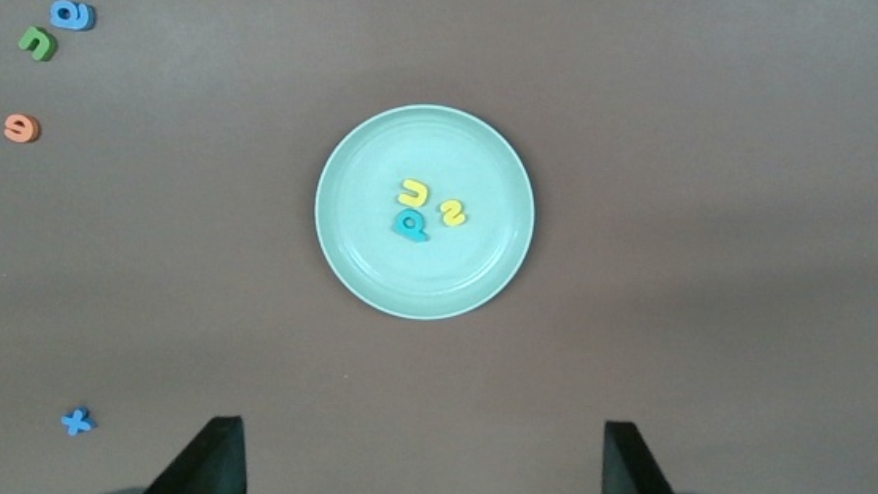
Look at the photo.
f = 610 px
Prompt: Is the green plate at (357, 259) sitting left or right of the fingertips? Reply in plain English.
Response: I'd say left.

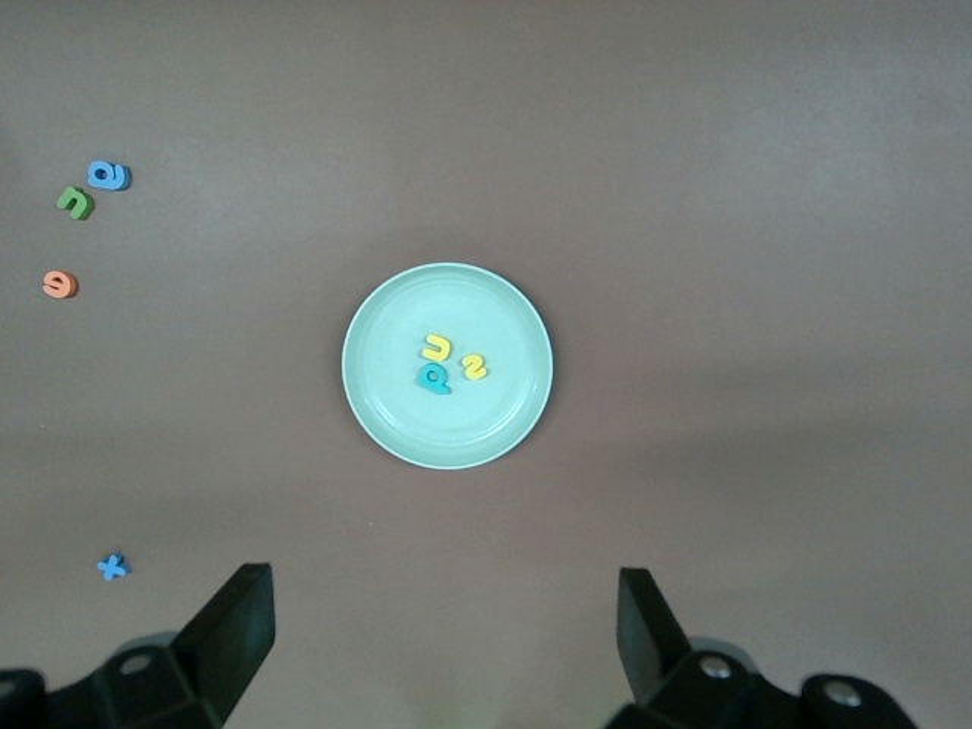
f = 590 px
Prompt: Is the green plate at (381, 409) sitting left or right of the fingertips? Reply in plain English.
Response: I'd say left.

